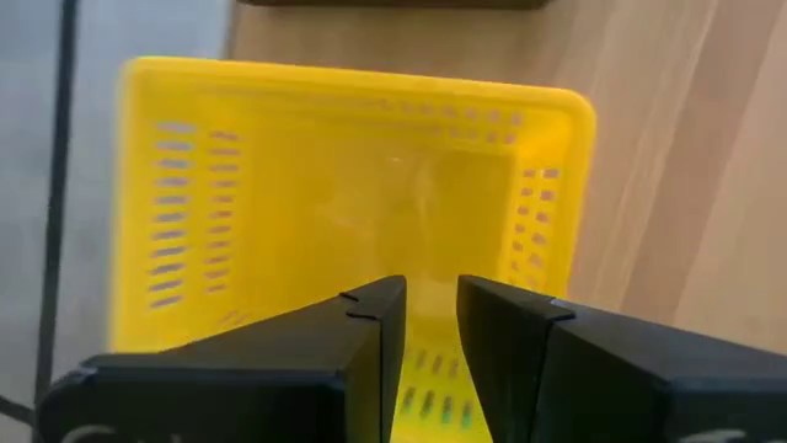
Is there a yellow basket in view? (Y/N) Y.
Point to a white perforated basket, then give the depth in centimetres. No white perforated basket in view.
